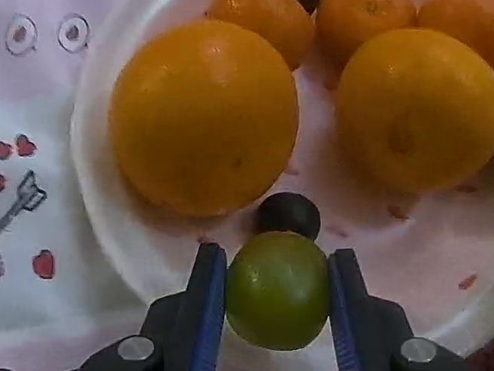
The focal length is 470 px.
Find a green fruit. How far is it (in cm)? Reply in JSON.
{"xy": [277, 287], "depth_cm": 10.6}
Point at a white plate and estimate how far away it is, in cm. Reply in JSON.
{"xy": [420, 253], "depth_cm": 17.3}
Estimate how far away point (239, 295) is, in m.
0.108
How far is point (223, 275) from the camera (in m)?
0.110
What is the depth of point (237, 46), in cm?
13.8
